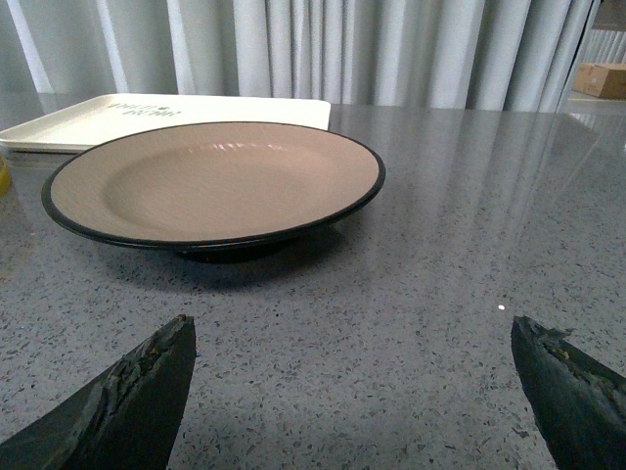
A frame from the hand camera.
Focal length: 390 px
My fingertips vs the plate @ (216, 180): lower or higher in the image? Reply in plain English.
In the image, the fingertips appear lower than the plate @ (216, 180).
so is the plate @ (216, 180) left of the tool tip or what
yes
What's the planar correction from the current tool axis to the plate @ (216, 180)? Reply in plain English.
Go 8.9 cm left and 5.0 cm down.
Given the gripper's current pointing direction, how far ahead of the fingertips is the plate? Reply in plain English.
I'd say 22.9 cm.
